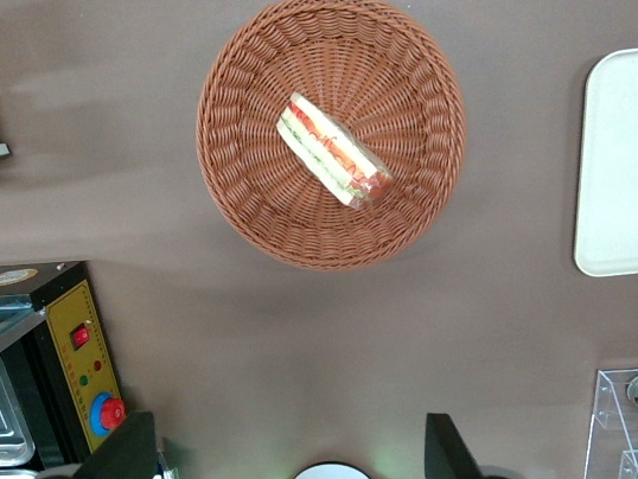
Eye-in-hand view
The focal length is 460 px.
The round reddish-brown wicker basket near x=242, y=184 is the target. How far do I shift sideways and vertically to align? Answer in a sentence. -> Aiming the tool tip at the round reddish-brown wicker basket near x=242, y=184 without moving forward requires 0.089 m left and 0.092 m up.
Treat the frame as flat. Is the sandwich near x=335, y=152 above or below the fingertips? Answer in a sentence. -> The sandwich near x=335, y=152 appears above the fingertips in the frame.
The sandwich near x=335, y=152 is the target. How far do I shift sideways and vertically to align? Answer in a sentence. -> Aiming the tool tip at the sandwich near x=335, y=152 without moving forward requires 0.021 m right and 0.122 m up.
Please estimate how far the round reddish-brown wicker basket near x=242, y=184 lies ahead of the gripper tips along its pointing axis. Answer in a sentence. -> Along the tool axis, the round reddish-brown wicker basket near x=242, y=184 sits beyond the tool tip by 0.412 m.
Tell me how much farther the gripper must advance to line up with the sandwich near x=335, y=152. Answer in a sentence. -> Along the gripper's pointing direction, the sandwich near x=335, y=152 lies ahead of the fingertips by 0.320 m.
